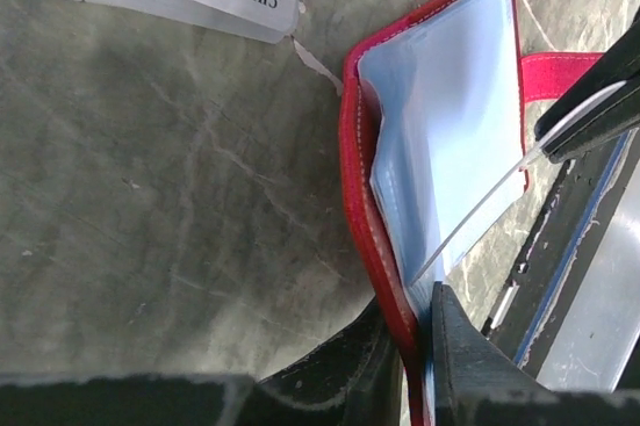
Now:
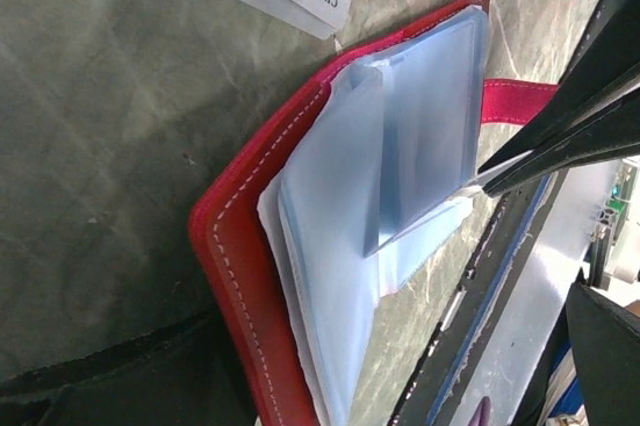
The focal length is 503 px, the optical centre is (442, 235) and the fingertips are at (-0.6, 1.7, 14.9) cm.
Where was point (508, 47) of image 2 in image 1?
[537, 21]
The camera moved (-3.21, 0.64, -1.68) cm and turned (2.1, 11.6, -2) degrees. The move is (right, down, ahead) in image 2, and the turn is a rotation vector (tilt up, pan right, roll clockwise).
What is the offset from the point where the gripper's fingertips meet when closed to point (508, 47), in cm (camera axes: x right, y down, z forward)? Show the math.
In image 1: (537, 21)
Lens distortion: small
With the camera's turn undone = (537, 21) rotated by (-2.1, -11.6, 2) degrees = (440, 48)
Disparity in x = 440 - 508 = -68 px
Pixels from centre = 440 - 442 = -2 px
Depth = (focal length × move right - pixels from centre × move ahead) / disparity = (503 × (-3.21) - (-2) × (-1.68)) / (-68) = (-1614.63 - 3.36) / (-68) = -1617.99 / (-68) = 23.8 cm
Right of the camera = (x - centre x) × depth / focal length = (508 - 442) × 23.8 / 503 = 3.1 cm
Down from the camera = (y - centre y) × depth / focal length = (47 - 235) × 23.8 / 503 = -8.9 cm
Offset = (right, down, depth) - fingertips = (3.1, -8.9, 23.8) - (-0.6, 1.7, 14.9) = (3.7, -10.6, 8.9) cm
Is that point where the fingertips would close? no
